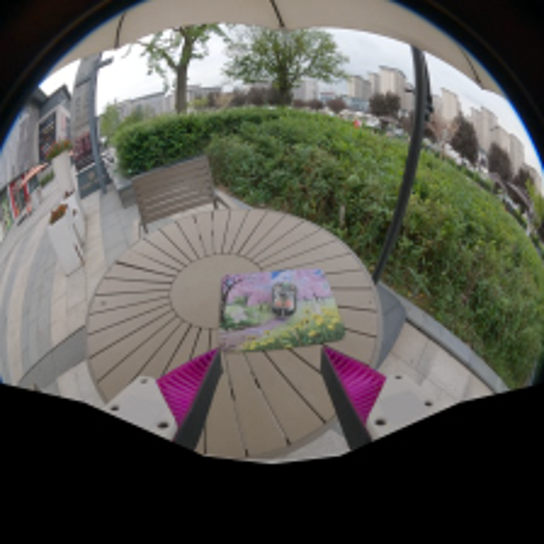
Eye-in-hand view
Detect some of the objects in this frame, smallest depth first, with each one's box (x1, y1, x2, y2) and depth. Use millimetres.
- colorful floral placemat: [219, 270, 345, 352], 462 mm
- brown slatted chair: [131, 155, 228, 233], 1107 mm
- green tree: [189, 97, 209, 112], 3904 mm

